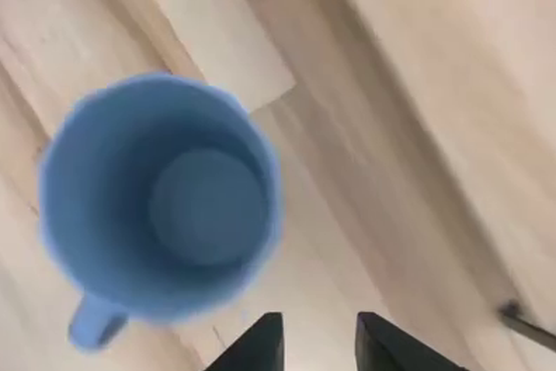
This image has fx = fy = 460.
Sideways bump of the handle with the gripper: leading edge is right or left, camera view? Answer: Left
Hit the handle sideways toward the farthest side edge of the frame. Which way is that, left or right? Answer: Right
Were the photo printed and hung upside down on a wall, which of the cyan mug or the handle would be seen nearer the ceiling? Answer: The handle
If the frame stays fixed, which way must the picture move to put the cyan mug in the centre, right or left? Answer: Right
